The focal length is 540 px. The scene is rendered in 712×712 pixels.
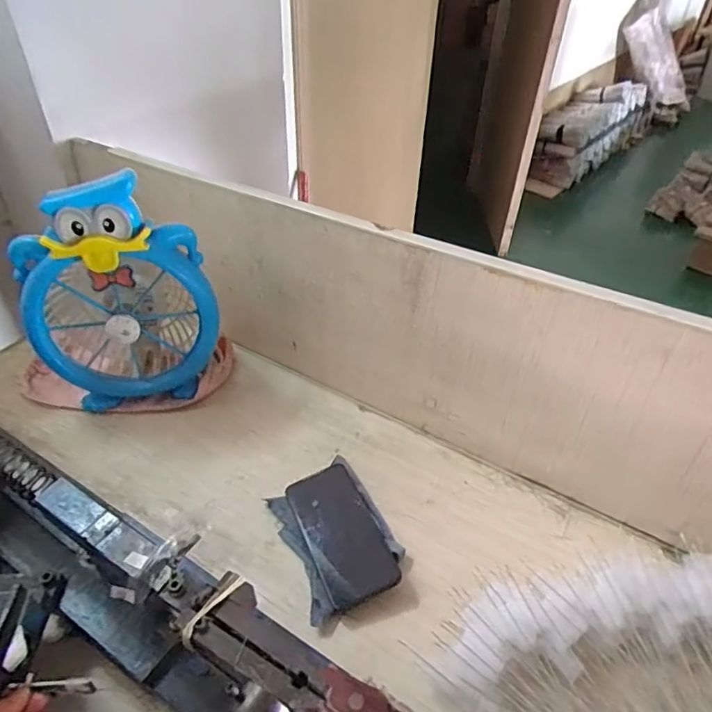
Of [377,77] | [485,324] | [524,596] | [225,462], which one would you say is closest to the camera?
[524,596]

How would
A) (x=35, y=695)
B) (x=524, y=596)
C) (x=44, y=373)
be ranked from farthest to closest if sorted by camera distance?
(x=44, y=373) → (x=524, y=596) → (x=35, y=695)

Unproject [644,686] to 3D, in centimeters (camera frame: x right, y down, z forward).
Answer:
(26.4, 30.2, 49.5)

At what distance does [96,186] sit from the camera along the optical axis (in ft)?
1.930

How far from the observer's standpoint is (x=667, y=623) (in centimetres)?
51.1

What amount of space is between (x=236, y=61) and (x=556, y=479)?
3.262 ft

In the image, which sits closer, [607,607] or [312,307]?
[607,607]

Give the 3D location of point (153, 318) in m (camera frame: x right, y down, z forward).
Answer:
(-0.291, -0.053, 0.778)

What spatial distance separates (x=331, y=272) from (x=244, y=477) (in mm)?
280

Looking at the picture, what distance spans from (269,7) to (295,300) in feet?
2.410

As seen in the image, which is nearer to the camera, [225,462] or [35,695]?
[35,695]

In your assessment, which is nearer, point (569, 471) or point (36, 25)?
point (569, 471)

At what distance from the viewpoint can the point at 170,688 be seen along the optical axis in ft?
1.518

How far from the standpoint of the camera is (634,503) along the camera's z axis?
61.3 centimetres

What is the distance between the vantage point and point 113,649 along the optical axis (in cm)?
48.0

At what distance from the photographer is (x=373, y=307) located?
677 millimetres

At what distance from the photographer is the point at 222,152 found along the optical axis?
1115 mm

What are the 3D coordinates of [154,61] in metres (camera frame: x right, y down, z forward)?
(-0.368, -0.539, 0.990)

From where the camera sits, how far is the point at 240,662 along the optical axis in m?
0.365

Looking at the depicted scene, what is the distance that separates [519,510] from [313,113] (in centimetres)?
140.1

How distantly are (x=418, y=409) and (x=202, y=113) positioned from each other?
2.494ft

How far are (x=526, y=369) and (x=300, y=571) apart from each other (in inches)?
12.92

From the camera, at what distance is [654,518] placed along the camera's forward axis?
1.994 ft
